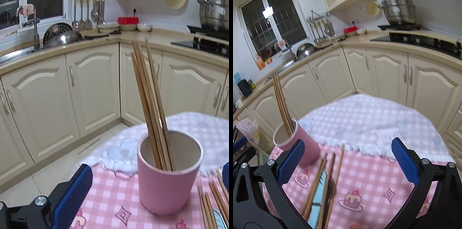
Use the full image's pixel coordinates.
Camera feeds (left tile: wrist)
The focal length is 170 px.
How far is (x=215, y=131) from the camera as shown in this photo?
14.27 inches

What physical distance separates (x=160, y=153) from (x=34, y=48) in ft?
4.486

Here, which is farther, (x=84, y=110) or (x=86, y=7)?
(x=86, y=7)

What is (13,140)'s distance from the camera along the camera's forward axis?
0.962 meters

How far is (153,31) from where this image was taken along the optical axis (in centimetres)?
156.6

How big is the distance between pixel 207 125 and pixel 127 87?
3.265ft

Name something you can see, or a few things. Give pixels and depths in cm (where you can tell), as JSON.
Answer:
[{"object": "sink", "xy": [8, 57]}, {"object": "pink cup", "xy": [168, 176], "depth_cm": 16.6}]

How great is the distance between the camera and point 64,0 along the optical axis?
133.9cm

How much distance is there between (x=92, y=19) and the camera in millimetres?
1538

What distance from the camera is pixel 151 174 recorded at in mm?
176

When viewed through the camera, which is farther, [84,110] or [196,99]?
[84,110]

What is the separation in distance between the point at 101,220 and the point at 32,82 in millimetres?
914

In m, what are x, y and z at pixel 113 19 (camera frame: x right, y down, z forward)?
(-0.064, -1.037, 1.684)

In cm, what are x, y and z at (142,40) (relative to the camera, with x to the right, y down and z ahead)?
(16.2, -47.5, 102.2)

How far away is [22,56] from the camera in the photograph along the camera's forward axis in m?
0.967

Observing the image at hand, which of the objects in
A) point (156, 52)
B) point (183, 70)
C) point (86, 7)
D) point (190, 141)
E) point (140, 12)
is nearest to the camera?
point (190, 141)

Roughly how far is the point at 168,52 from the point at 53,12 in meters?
1.203

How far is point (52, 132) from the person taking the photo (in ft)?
3.791
